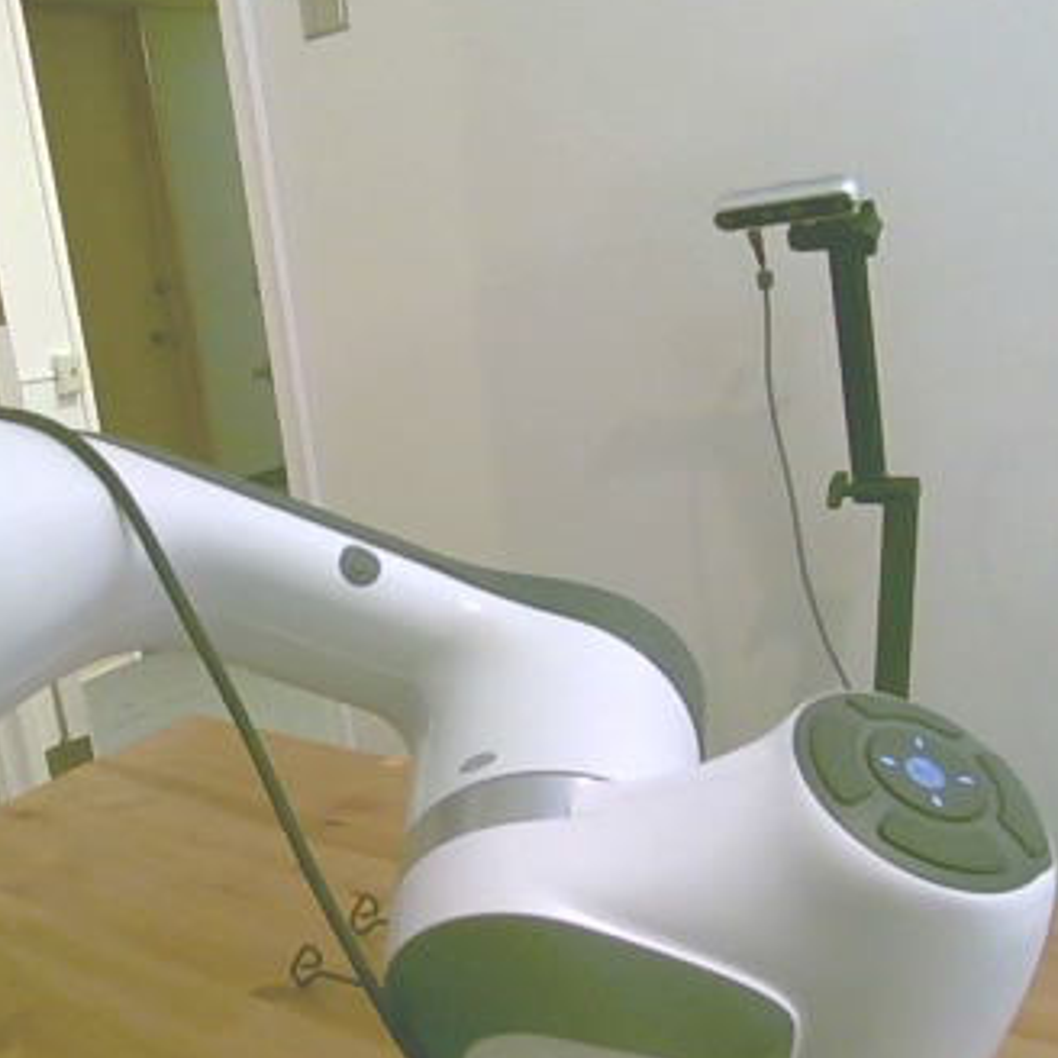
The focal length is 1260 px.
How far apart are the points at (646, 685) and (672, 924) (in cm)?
9.8
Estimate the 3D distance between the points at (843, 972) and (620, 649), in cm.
12.6
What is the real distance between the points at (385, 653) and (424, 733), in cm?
2.9
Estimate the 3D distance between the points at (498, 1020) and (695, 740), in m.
0.13
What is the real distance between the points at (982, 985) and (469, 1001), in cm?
12.6
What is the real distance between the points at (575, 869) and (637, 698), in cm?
8.1
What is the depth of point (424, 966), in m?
0.33
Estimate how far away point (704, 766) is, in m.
0.34
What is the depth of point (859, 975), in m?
0.31
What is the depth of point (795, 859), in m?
0.31
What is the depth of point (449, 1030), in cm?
33.2
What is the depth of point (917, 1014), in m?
0.31
